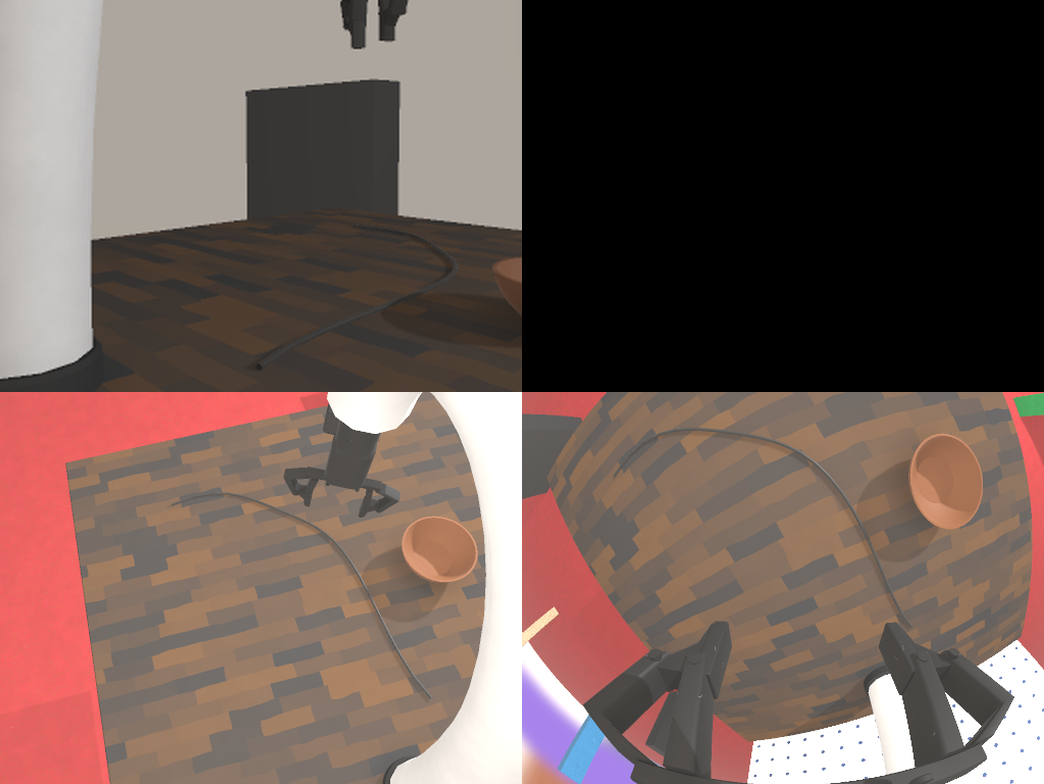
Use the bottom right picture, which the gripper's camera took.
**Question:** Is the camera closer to point (1034,560) than to the bowl at (945,480)?
**Answer:** no

**Question:** Is the camera closer to point (613,578) than to point (804,453)?
**Answer:** no

**Question:** Is the camera closer to point (876,617) than to point (828,462)?
**Answer:** no

**Question:** Would you say point (1022,561) lies more than 20 centimetres from where the camera is?
**Answer:** yes

**Question:** What's the as-the-crow-flies distance from point (876,617) to point (1034,560)? Measure in cm.
**Answer:** 207.6 centimetres

**Question:** Quick one: depth of point (955,615)? Measure in cm.
**Answer:** 33.6 centimetres

**Question:** What distance separates the bowl at (945,480) from point (804,453)? Measure in cm.
**Answer:** 20.1 centimetres

